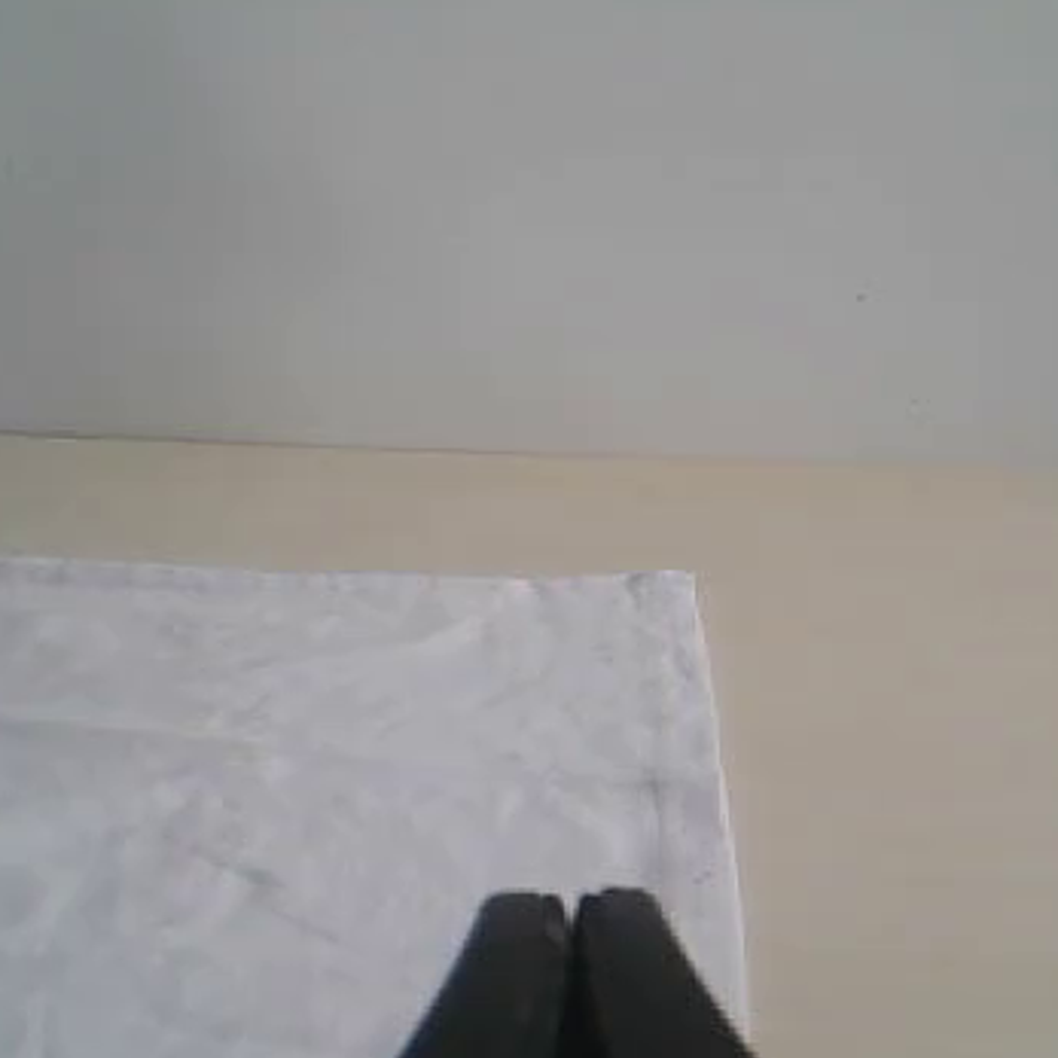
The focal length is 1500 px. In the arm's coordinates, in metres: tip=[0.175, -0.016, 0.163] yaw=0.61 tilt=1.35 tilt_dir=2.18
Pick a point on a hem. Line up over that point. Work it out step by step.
Hem: at (684, 711)
Where the gripper would land: below the picture
Offset right in the picture ~ 0.046 m
Offset up in the picture ~ 0.319 m
Picture right, in the arm's axes = (cos(yaw), sin(yaw)) = (cos(0.61), sin(0.61)) = (0.820, 0.573)
Picture up, in the arm's axes = (-sin(yaw), cos(yaw)) = (-0.573, 0.820)
Move = offset right * picture right + offset up * picture up = 0.046 * (0.820, 0.573) + 0.319 * (-0.573, 0.820) = (-0.145, 0.288) m
Target = tip + move = (0.175, -0.016) + (-0.145, 0.288) = (0.030, 0.272) m
Length of the move = sqrt((-0.145)**2 + 0.288**2) = 0.322 m
Already lined up (within 0.02 m)? 0.322 >= 0.02, so no
